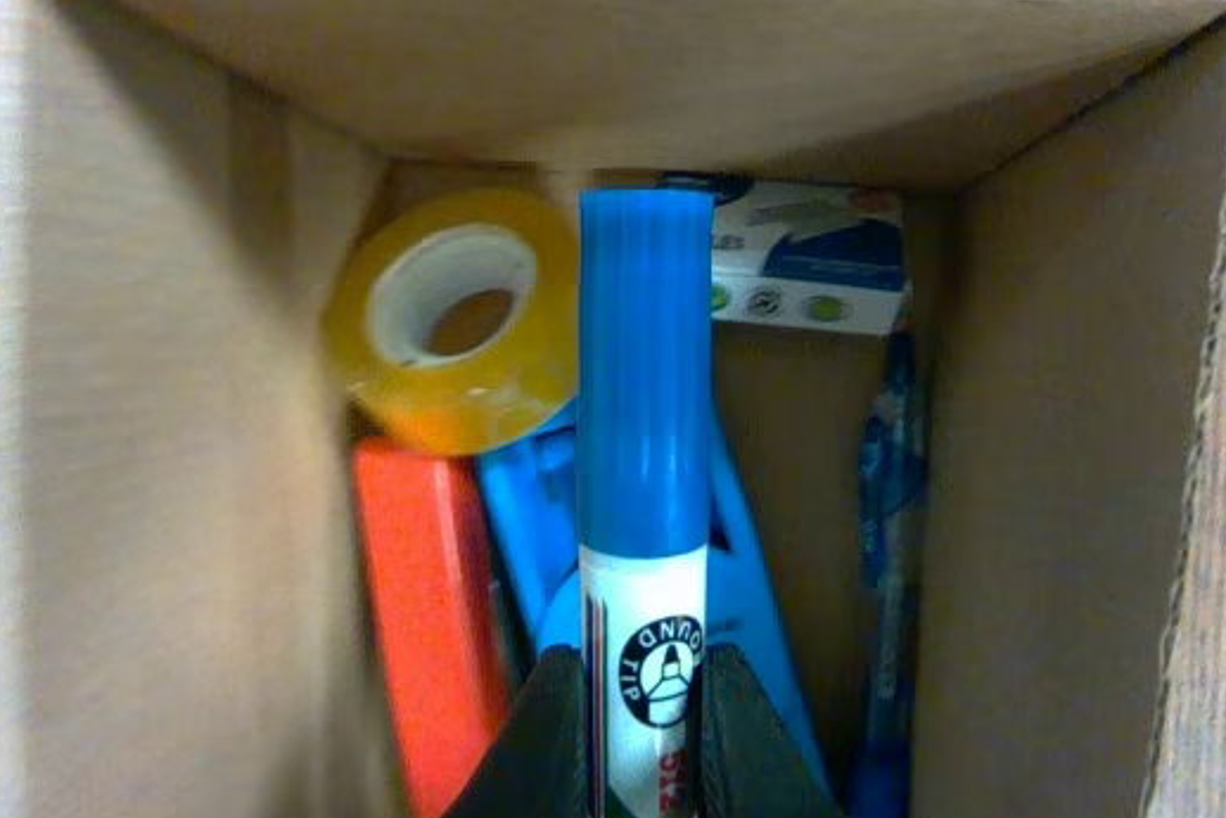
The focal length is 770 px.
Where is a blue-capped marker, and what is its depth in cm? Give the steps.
Position in the image: (646, 228)
Endpoints: (576, 510), (706, 511)
Size in pixels = sqrt((706 - 576)^2 + (511 - 510)^2) = 130 px
Physical size ≈ 1.5 cm
Depth = focal length * physical size / size in pixels = 770 * 1.5 / 130 = 8.9 cm
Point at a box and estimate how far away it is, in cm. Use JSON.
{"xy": [188, 124], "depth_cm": 11.4}
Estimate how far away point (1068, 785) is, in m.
0.10
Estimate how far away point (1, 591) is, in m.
0.10
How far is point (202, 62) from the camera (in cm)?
11.5
